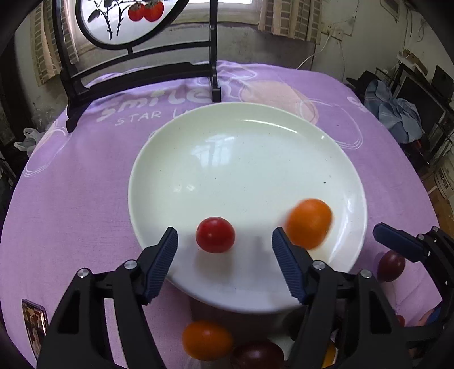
Operator: A tray lid slides in from the camera's right side. Which is hidden last: the big orange at (308, 223) or the small red tomato at (215, 235)?
Robot: the small red tomato
Operator: Suppose the image is mirrored across its horizontal midline. Is the big orange at (308, 223) then left or right of centre?
Robot: right
